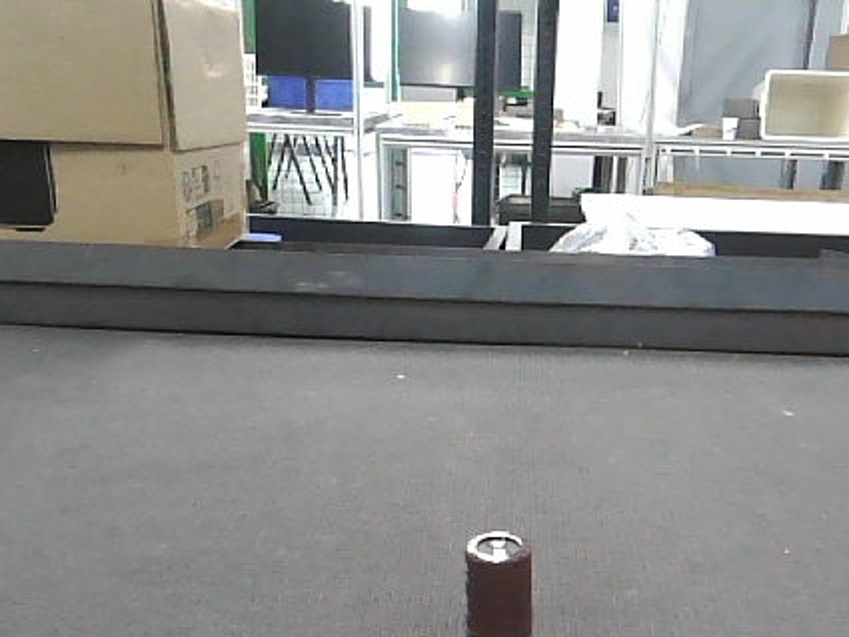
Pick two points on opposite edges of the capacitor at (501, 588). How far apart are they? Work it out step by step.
Physical size ≈ 2.9 cm
Edges: (466, 588), (532, 588)
Size in the image = 532 - 466 = 66 px
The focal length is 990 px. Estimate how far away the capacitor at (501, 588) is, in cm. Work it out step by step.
Depth = focal length · physical size / size in the image = 990 · 2.9 / 66 = 43.5 cm
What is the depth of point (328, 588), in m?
0.481
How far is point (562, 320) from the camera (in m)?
0.910
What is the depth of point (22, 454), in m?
0.626
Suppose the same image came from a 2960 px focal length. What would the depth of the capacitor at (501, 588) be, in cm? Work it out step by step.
Depth = focal length · physical size / size in the image = 2960 · 2.9 / 66 = 130.1 cm
